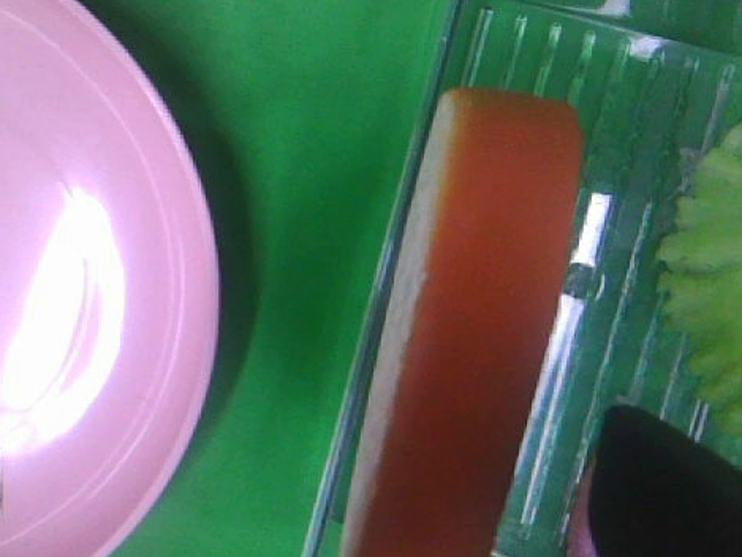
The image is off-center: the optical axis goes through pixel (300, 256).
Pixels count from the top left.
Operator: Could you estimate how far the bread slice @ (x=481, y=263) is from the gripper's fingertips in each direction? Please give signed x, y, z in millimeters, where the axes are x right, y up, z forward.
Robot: (27, 30, -1)
